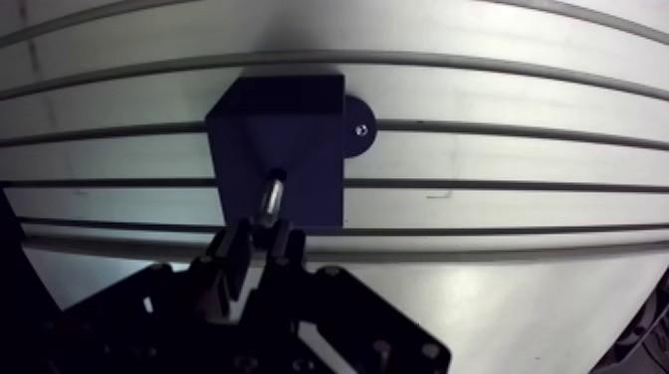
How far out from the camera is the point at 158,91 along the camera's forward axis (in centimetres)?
25.5

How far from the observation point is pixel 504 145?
0.273 meters

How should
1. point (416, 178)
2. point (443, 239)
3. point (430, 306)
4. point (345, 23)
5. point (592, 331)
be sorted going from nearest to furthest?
point (345, 23), point (416, 178), point (443, 239), point (430, 306), point (592, 331)

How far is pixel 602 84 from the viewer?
0.783ft

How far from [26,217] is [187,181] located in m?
0.236

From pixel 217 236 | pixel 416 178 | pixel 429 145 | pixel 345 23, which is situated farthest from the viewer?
pixel 416 178

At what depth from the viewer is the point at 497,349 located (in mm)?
420

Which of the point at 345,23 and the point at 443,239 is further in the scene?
the point at 443,239

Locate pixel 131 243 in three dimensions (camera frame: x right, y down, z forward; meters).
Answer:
(-0.201, 0.046, 0.347)

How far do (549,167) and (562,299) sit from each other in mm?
183

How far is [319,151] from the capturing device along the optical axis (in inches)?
8.01

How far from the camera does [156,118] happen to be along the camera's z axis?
0.267 meters

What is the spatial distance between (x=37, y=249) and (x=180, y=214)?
0.703 ft

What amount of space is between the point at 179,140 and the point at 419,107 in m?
0.182

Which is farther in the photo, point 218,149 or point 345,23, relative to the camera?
point 345,23

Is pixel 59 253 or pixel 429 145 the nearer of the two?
pixel 429 145

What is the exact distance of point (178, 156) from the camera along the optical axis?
0.288 m

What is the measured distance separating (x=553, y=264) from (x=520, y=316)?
0.276ft

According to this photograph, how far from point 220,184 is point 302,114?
6.5 cm

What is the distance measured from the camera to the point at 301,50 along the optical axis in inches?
9.49

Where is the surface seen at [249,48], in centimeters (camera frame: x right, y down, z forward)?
(-5.4, -10.0, 23.8)

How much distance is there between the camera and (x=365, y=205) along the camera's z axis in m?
0.310

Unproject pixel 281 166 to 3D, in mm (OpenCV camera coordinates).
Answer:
(-27, -17, 209)
